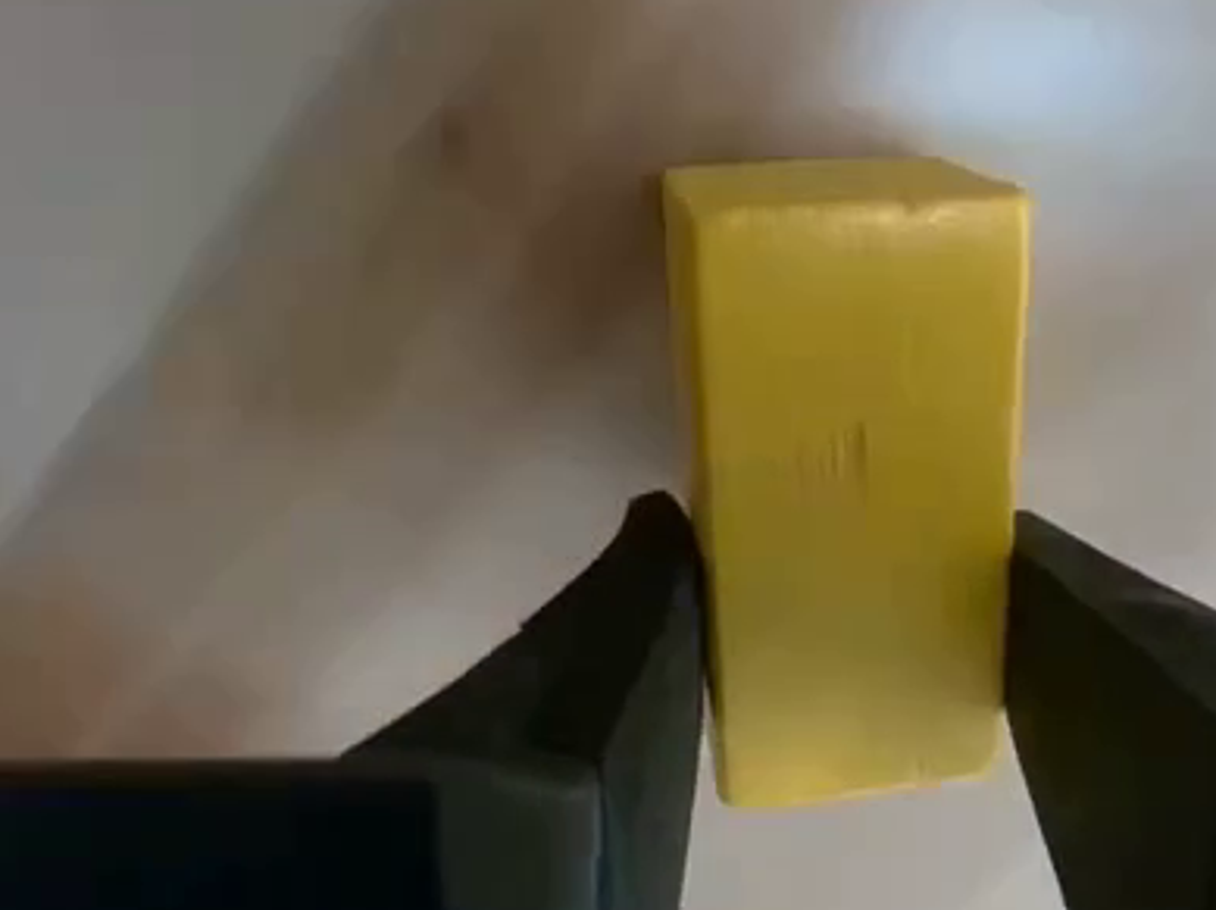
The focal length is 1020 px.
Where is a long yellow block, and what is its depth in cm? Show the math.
Position in the image: (848, 261)
Edges: (694, 487), (1015, 477)
Size in the image = sqrt((1015 - 694)**2 + (487 - 477)**2) = 321 px
True size ~ 2.9 cm
Depth = focal length * true size / size in the image = 1020 * 2.9 / 321 = 9.2 cm
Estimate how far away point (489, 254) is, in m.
0.113
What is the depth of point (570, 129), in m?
0.110
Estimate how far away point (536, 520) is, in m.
0.124
